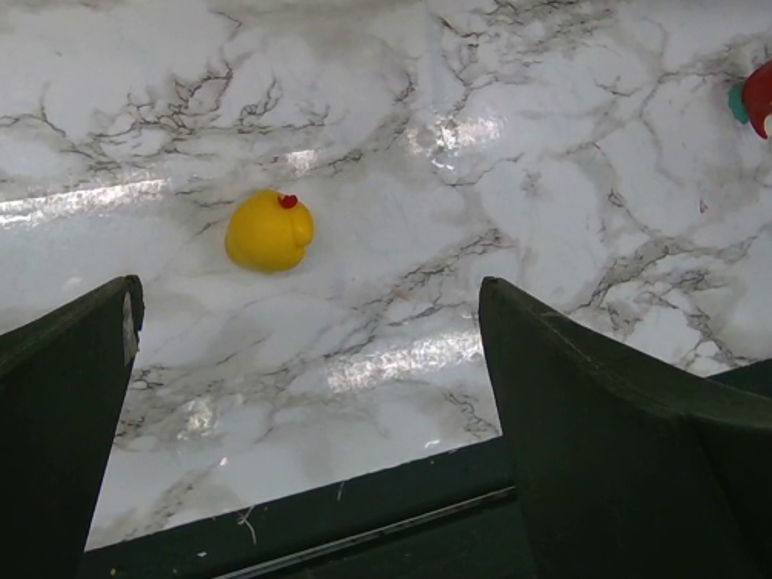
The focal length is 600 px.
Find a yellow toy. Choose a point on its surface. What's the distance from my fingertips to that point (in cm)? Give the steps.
Where the fingertips would meet: at (308, 293), depth ≈ 14.9 cm
Yellow toy: at (270, 229), depth ≈ 26.5 cm
Ahead = object depth - fingertip depth = 26.5 - 14.9 = 11.6 cm
Right of the fingertips ≈ -2.1 cm
Down from the fingertips ≈ -1.4 cm
Distance = √(ahead² + right² + down²) = √(11.6² + (-2.1)² + (-1.4)²) = 11.9 cm
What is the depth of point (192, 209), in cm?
30.9
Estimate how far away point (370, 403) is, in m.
0.327
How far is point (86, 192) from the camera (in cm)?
29.7
